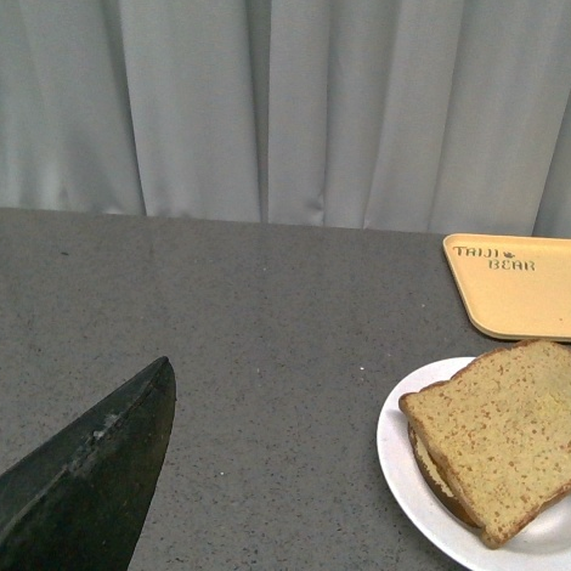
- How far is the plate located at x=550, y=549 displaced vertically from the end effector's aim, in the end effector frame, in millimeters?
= down by 245
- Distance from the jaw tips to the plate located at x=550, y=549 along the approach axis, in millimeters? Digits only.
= 110
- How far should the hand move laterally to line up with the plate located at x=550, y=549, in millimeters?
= right by 137
